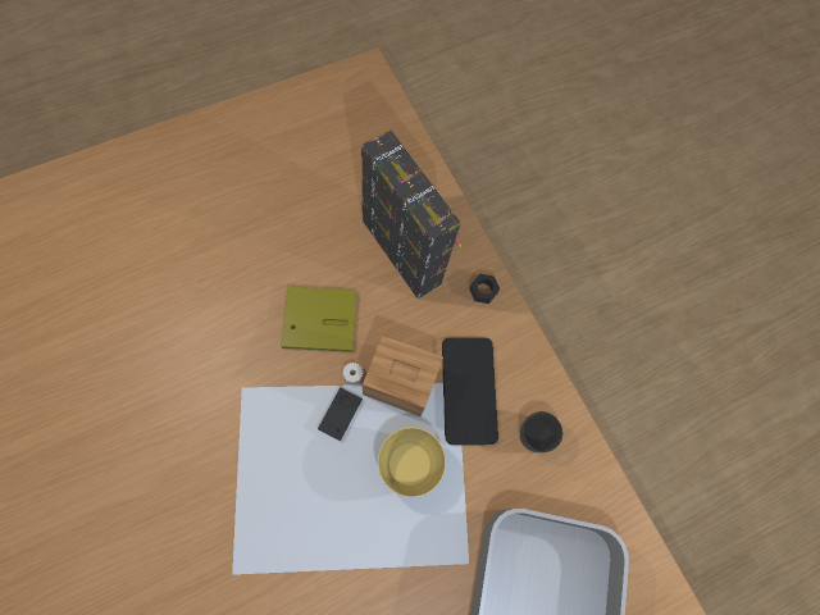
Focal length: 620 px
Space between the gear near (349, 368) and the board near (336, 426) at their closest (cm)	1.1
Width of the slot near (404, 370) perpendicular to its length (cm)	2.1
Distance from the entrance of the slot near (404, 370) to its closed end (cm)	0.5
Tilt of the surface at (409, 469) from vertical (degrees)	90
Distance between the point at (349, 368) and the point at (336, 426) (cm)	8.3
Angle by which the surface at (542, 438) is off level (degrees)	1
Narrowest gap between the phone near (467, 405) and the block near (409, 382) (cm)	0.7
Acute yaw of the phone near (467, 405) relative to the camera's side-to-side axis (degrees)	89
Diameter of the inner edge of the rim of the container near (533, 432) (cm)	5.4
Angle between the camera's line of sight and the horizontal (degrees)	71
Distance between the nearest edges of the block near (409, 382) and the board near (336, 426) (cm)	0.6
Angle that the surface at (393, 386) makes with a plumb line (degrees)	90
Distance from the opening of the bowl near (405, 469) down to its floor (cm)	4.2
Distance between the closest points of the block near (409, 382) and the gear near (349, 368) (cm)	0.9
